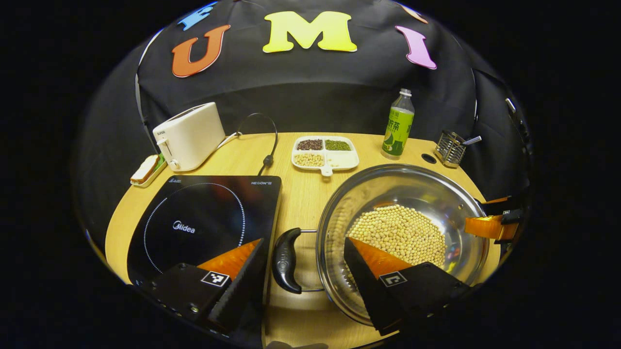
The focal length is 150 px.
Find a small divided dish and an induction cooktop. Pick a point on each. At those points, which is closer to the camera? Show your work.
Small divided dish: pixel (341, 160), depth ≈ 33.3 cm
Induction cooktop: pixel (210, 212), depth ≈ 17.9 cm
Depths: 17.9 < 33.3
Answer: induction cooktop
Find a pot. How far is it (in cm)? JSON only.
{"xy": [404, 184], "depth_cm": 21.6}
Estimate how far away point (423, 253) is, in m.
0.149
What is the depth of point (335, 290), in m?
0.091
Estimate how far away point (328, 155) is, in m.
0.351
